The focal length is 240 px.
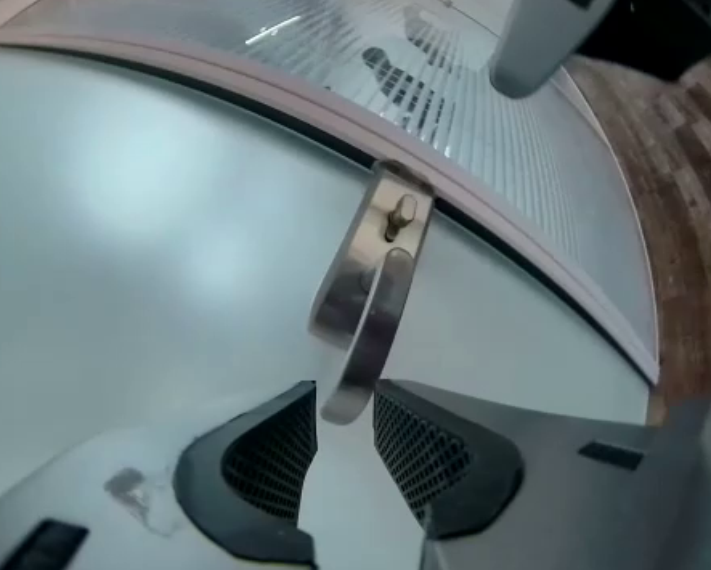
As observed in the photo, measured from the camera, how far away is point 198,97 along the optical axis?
20.4cm

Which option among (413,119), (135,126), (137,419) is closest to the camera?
(137,419)

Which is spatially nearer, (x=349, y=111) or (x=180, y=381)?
(x=180, y=381)

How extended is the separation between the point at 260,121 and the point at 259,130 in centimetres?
1.6

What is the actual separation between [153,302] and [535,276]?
45.3 cm

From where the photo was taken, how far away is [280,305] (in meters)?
0.200

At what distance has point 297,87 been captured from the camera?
214 mm

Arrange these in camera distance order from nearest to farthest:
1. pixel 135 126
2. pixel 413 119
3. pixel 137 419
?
1. pixel 137 419
2. pixel 135 126
3. pixel 413 119

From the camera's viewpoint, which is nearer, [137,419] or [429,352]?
[137,419]

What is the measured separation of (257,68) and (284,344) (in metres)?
0.305

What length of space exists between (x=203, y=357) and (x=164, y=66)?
337 mm

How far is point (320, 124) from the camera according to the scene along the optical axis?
0.719ft

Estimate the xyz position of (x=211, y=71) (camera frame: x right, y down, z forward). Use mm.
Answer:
(-162, -239, 185)

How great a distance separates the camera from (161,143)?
0.184 meters

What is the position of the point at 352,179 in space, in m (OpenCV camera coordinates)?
(-0.003, -0.116, 0.249)

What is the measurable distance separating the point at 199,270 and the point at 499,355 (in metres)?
0.337

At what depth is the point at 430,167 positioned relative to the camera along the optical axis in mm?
248

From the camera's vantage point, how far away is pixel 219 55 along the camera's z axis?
0.189 m

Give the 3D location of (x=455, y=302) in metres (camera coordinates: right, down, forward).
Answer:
(0.110, 0.021, 0.260)

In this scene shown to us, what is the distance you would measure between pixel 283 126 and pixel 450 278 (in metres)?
0.255

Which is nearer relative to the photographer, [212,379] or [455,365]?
[212,379]

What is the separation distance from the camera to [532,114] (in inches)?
18.19

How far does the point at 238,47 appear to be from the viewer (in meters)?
0.216
